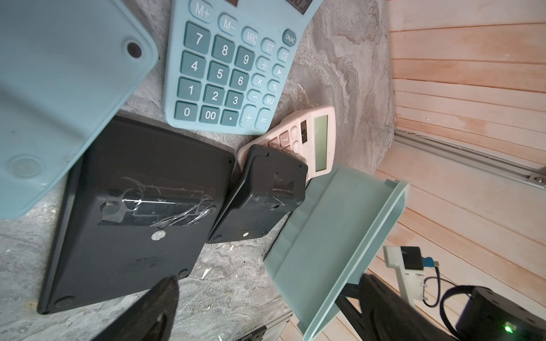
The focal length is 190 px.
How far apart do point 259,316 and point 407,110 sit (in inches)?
27.28

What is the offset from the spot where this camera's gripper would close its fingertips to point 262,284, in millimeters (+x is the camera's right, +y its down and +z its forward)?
(-13, 190, 350)

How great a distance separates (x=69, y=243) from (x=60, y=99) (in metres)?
0.10

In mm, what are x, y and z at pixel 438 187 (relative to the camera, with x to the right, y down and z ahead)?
(548, 38, 611)

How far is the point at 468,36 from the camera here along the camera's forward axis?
318 millimetres

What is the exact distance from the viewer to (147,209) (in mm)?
156

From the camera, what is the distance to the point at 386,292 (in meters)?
0.08

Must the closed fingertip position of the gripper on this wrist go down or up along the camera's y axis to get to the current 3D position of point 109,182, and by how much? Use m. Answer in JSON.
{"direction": "up", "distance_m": 0.046}

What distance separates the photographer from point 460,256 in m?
0.56

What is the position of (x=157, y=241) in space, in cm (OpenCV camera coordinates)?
(-10.7, 6.1, 18.5)

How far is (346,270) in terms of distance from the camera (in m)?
0.28

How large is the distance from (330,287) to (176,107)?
30.5 cm

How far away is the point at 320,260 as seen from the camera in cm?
31.3

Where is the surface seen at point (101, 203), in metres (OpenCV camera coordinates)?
(-0.114, 0.018, 0.131)

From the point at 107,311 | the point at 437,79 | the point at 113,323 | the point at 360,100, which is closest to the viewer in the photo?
the point at 113,323

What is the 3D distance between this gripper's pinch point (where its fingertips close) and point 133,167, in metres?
0.12

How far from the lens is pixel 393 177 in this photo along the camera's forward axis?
0.69 metres

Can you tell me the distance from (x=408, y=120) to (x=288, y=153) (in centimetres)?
55.8

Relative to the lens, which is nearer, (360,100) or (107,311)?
(107,311)

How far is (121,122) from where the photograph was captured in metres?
0.14

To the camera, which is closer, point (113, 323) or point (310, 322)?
point (113, 323)

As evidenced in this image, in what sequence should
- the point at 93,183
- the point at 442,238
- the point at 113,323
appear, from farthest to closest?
the point at 442,238 → the point at 93,183 → the point at 113,323

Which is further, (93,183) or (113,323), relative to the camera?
(93,183)

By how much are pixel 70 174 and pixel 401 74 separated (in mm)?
603

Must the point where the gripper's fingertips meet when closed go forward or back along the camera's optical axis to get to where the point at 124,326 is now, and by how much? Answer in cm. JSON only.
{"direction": "back", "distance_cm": 3.3}

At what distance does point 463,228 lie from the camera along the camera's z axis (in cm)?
56.2

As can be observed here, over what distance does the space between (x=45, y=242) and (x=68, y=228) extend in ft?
0.12
